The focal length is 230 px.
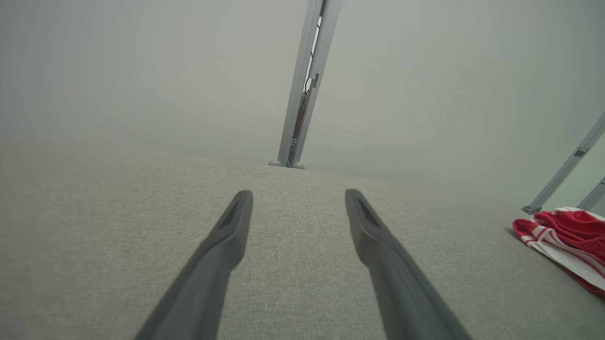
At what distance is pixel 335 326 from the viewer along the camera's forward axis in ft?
0.575

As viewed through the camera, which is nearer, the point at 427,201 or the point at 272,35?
the point at 427,201

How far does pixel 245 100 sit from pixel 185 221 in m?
0.425

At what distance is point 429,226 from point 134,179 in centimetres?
39.5

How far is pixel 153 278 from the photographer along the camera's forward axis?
0.579 ft

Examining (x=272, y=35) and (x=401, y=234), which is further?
(x=272, y=35)

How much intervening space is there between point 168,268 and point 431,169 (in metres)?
0.797

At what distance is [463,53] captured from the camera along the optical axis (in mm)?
588

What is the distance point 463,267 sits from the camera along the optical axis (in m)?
0.265

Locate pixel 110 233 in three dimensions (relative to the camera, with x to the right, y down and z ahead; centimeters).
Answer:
(-17.2, 4.8, 20.3)

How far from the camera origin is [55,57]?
0.474 metres

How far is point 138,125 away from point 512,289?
77.5 cm

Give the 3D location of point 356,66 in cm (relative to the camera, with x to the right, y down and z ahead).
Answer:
(13.8, -28.9, 58.3)

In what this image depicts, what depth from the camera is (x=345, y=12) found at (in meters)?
0.522

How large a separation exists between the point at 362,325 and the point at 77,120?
2.467 feet

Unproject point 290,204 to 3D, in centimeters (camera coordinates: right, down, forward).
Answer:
(-1.5, 3.0, 30.0)

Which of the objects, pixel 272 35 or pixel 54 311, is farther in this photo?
pixel 272 35

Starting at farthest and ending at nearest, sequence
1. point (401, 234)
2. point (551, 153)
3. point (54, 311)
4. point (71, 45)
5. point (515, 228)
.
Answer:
1. point (551, 153)
2. point (71, 45)
3. point (515, 228)
4. point (401, 234)
5. point (54, 311)

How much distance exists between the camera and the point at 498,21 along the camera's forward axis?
1.814 ft

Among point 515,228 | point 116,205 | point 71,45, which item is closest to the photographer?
point 116,205

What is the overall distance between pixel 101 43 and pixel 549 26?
1091mm

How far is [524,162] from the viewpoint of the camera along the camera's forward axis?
78.0 cm

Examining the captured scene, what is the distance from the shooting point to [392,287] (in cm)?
6.2
